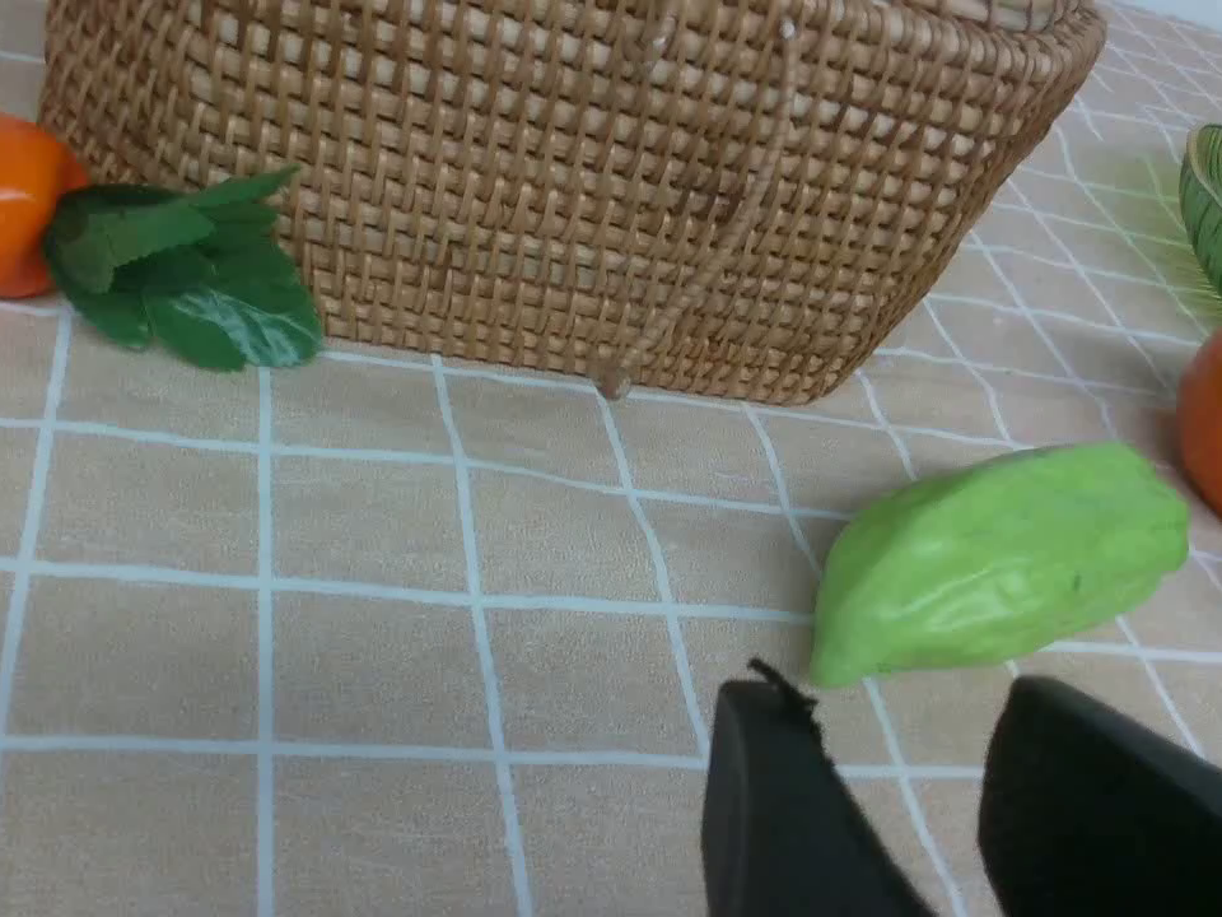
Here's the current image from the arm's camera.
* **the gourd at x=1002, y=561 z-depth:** 26.8 cm
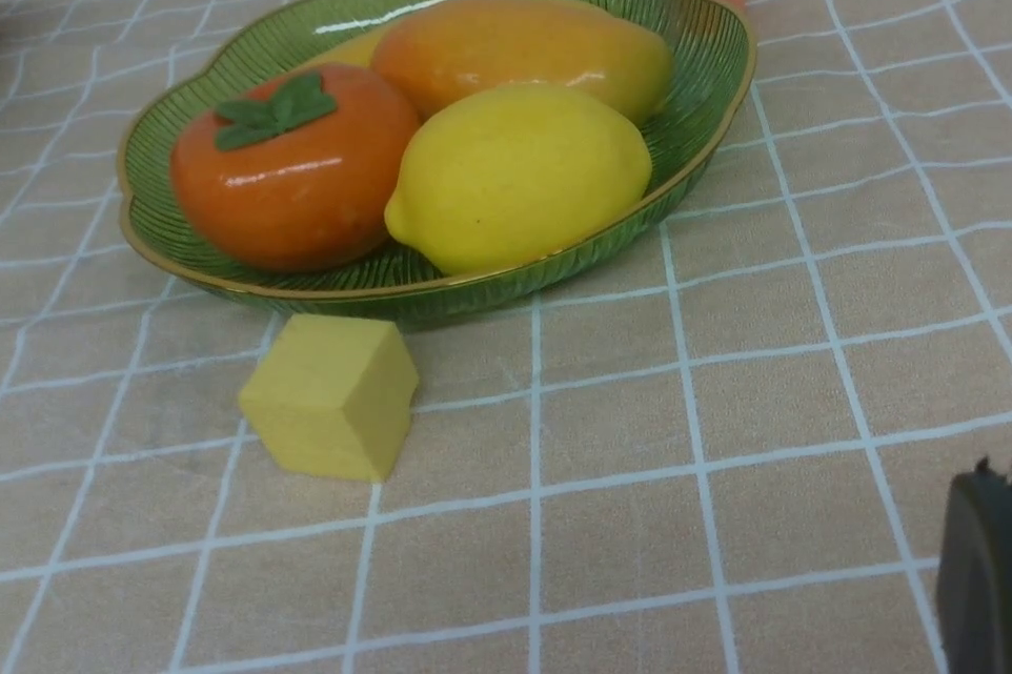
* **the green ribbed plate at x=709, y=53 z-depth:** 37.8 cm
